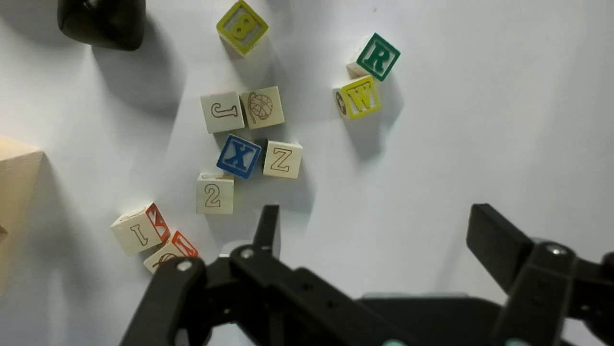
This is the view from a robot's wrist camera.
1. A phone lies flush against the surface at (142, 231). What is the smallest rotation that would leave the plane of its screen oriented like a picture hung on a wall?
About 90 degrees
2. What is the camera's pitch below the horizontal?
About 74 degrees
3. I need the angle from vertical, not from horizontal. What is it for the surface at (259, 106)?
About 89 degrees
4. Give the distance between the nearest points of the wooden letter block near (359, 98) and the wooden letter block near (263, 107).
About 5.0 centimeters
